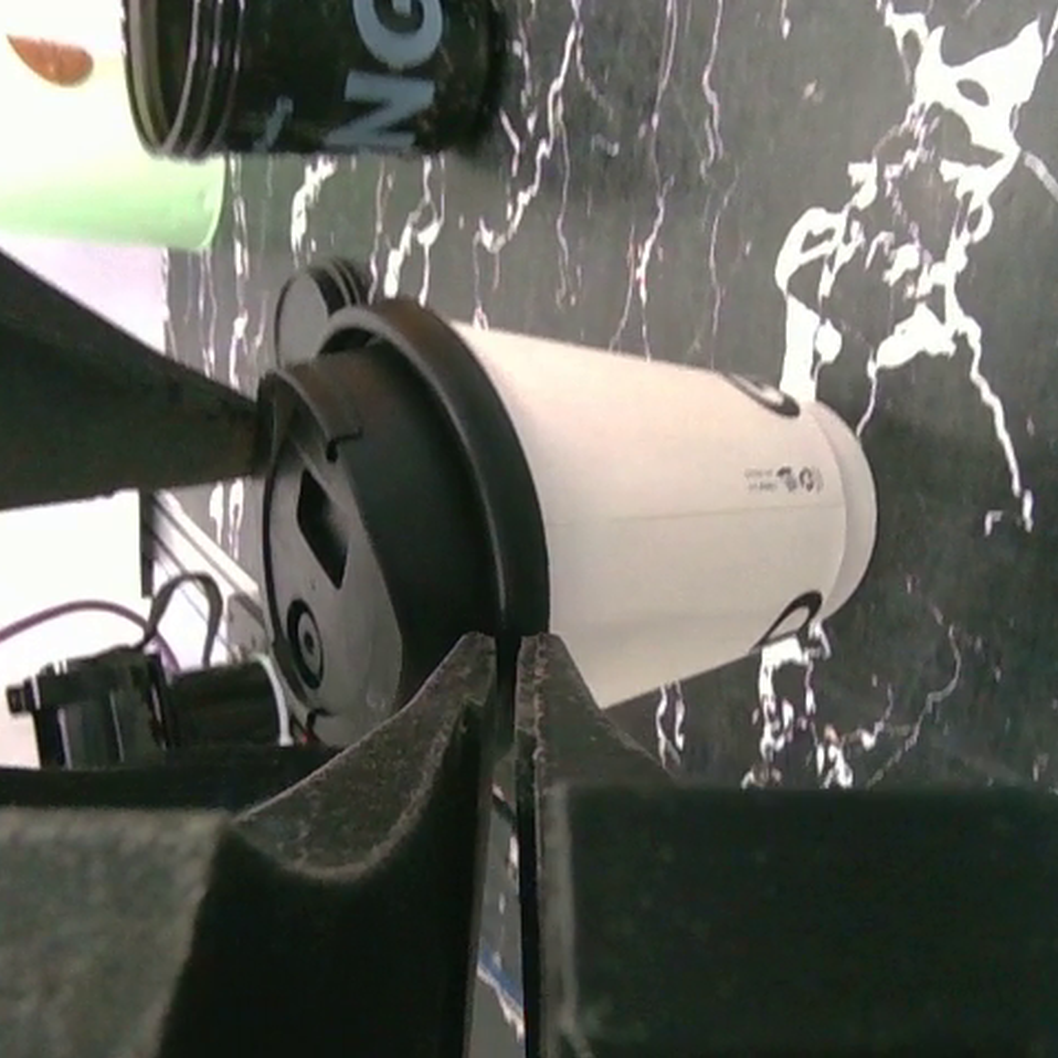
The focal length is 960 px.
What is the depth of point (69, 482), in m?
0.18
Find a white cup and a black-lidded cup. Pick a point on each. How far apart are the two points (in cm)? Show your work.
White cup: pixel (701, 475), depth ~ 17.9 cm
Black-lidded cup: pixel (259, 76), depth ~ 27.5 cm
Offset in the image plane ~ 16.6 cm
Depth offset = 27.5 - 17.9 = 9.6 cm
Straight-line distance = sqrt(offset in the image plane**2 + depth offset**2) = sqrt(16.6**2 + 9.6**2) = 19.2 cm
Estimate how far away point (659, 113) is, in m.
0.27
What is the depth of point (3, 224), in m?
0.52
